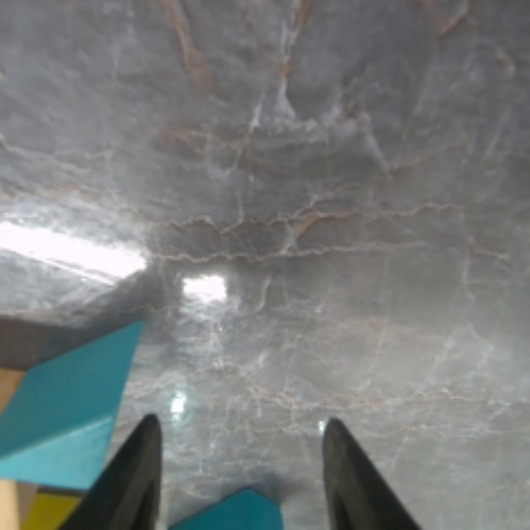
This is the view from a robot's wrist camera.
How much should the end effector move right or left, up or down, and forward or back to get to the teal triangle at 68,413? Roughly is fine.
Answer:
Left: 43 millimetres, up: 18 millimetres, back: 7 millimetres.
